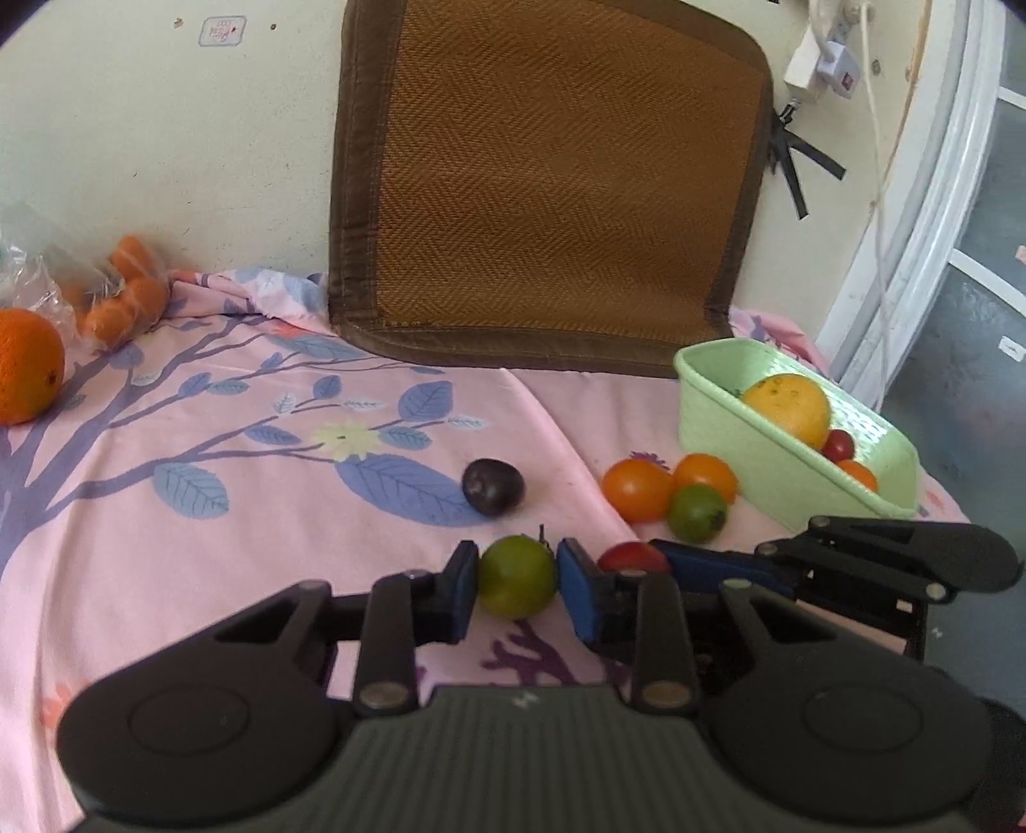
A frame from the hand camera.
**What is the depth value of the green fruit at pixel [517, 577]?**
13.9 cm

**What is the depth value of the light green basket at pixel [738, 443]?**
24.7 cm

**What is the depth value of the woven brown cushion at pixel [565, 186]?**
33.9 cm

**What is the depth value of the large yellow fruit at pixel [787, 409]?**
25.5 cm

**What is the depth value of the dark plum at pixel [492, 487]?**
18.8 cm

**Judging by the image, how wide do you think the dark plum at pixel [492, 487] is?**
2.7 cm

